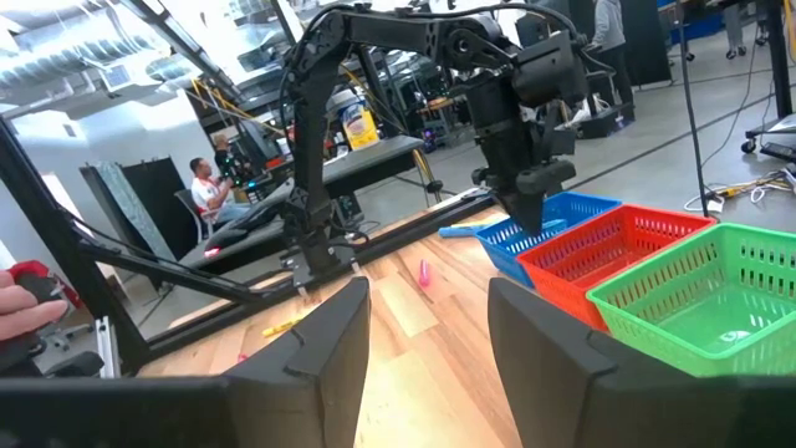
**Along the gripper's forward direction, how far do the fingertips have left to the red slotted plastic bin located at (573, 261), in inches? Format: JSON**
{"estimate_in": 12.5}

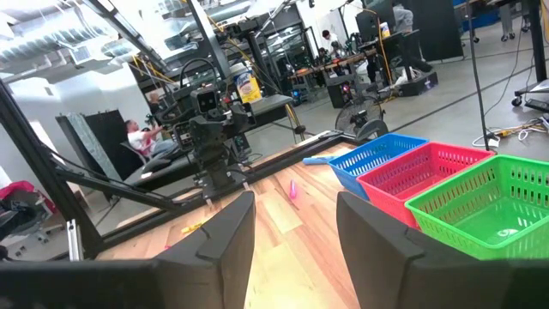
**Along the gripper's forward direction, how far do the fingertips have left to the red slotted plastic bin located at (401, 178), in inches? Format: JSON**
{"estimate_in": 12.6}

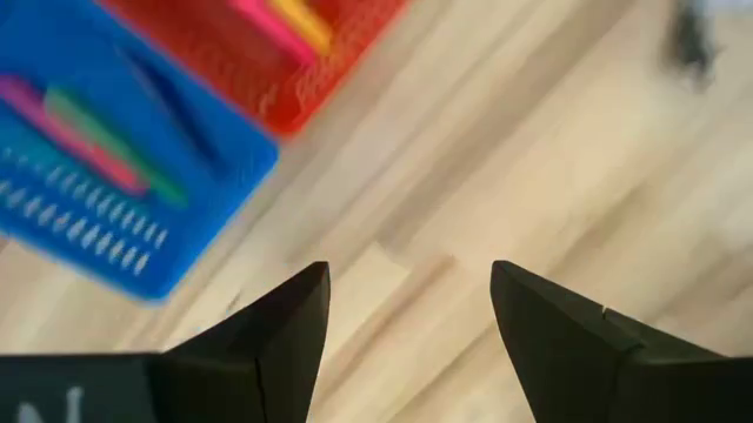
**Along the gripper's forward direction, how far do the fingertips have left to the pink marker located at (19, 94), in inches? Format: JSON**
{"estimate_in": 4.2}

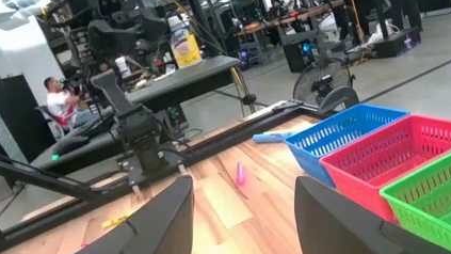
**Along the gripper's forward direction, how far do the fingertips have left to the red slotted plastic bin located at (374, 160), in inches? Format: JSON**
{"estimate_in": 12.6}

